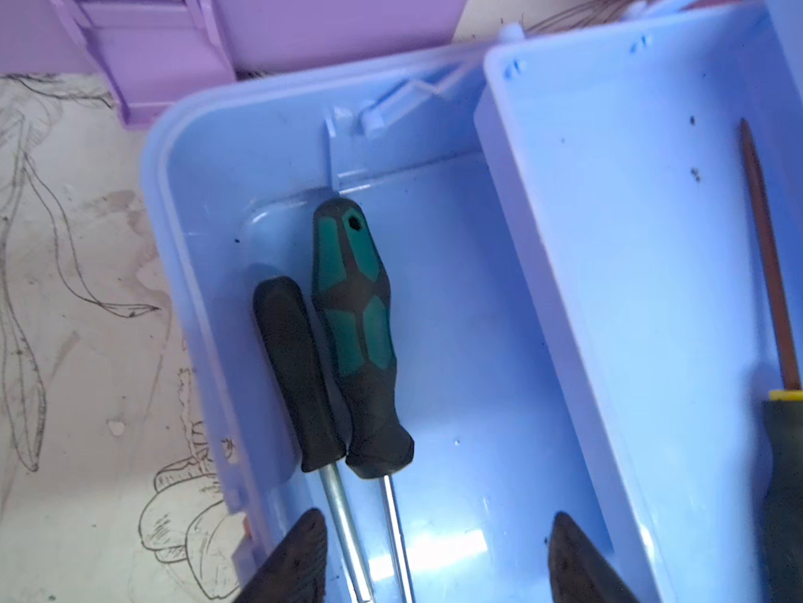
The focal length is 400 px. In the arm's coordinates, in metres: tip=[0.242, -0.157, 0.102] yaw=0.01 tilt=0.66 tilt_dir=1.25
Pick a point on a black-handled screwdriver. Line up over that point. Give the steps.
Black-handled screwdriver: pixel (277, 298)
Where the gripper would land: (400, 468)
Error right in the image ≈ -0.049 m
Error up in the image ≈ 0.063 m
Image right, in the arm's axes = (cos(yaw), sin(yaw)) = (cos(0.01), sin(0.01)) = (1.000, 0.010)
Image up, in the arm's axes = (-sin(yaw), cos(yaw)) = (-0.010, 1.000)
Move = error right × image right + error up × image up = -0.049 × (1.000, 0.010) + 0.063 × (-0.010, 1.000) = (-0.050, 0.063) m
Goal = tip + move = (0.242, -0.157) + (-0.050, 0.063) = (0.192, -0.094) m
Distance to move = √((-0.050)² + 0.063²) = 0.080 m
Lined up already (within 0.02 m)? 0.080 ≥ 0.02, so no
